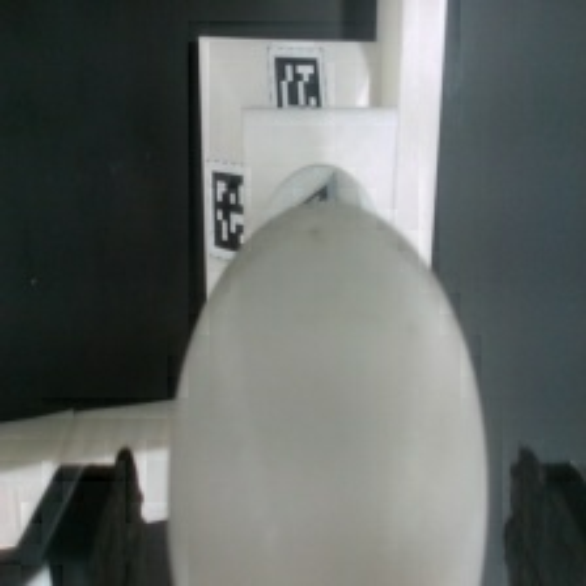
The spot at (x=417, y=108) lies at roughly 18.7 centimeters from the camera.
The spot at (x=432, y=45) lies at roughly 18.4 centimeters from the camera.
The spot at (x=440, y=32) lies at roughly 18.4 centimeters from the camera.
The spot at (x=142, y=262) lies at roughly 19.8 centimeters from the camera.
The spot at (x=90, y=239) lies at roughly 19.3 centimeters from the camera.
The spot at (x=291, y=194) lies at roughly 14.0 centimeters from the camera.
